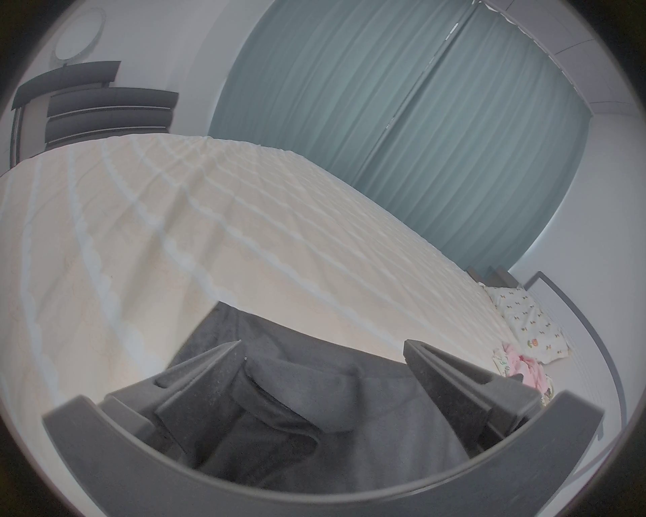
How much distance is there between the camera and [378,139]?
3.671ft

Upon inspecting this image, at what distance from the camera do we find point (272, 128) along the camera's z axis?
1.32 metres

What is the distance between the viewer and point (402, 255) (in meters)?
0.47

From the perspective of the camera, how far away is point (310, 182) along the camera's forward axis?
1.890ft

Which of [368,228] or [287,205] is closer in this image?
[287,205]

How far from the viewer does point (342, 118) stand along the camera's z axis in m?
1.13

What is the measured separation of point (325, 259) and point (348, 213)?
0.976ft

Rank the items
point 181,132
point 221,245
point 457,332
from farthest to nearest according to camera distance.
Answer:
1. point 181,132
2. point 457,332
3. point 221,245

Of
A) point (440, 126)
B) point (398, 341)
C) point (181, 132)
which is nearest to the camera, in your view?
point (398, 341)

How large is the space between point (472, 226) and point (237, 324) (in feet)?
5.59

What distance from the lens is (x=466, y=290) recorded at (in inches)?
25.52

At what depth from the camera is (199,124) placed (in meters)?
1.34

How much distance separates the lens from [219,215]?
0.21m

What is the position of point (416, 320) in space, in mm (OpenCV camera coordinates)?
(154, 102, 255)

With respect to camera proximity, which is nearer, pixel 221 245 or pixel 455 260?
pixel 221 245

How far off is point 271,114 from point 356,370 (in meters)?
1.84

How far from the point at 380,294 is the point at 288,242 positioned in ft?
0.52

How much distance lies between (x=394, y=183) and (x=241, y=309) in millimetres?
1399

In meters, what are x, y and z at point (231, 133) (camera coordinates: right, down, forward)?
(-0.931, -1.289, 1.443)

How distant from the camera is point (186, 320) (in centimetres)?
10.3

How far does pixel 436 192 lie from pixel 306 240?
134.6cm

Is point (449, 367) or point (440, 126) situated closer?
point (449, 367)

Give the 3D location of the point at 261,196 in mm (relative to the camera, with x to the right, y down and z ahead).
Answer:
(-116, -119, 313)
